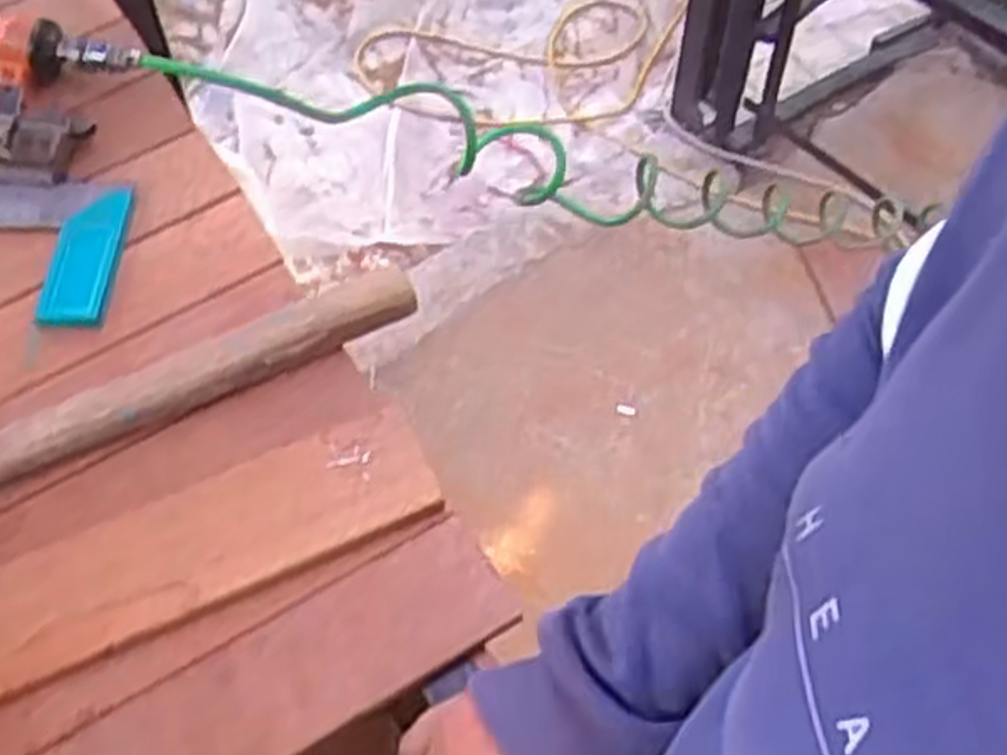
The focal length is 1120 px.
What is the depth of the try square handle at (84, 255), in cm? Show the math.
Edges: (107, 189), (68, 327)
Physical size ≈ 8.8 cm
Apparent size = √((107 - 68)² + (327 - 189)²) = 143 px
Depth = focal length × physical size / apparent size = 1120 × 8.8 / 143 = 68.9 cm
